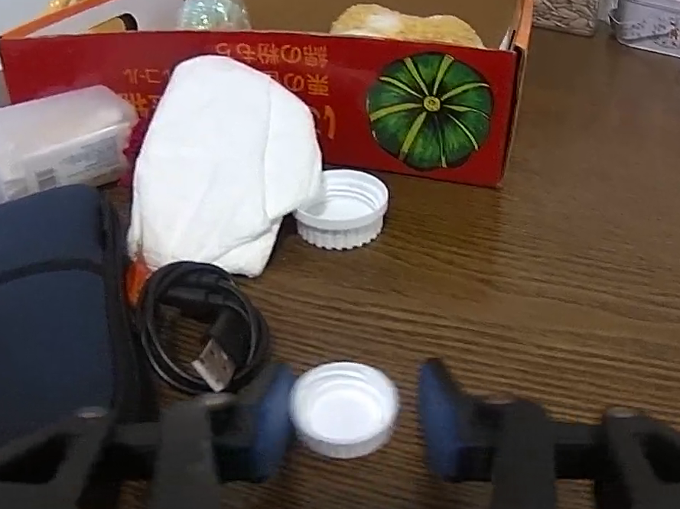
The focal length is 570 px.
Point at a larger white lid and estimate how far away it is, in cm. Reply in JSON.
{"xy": [343, 211], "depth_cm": 22.9}
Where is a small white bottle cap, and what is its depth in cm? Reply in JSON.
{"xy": [345, 410], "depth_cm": 13.0}
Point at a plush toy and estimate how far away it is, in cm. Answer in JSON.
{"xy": [408, 24], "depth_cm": 33.2}
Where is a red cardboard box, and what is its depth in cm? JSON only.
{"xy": [346, 121], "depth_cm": 27.4}
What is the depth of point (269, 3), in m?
0.480
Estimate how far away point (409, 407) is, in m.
0.167
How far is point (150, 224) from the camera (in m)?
0.218
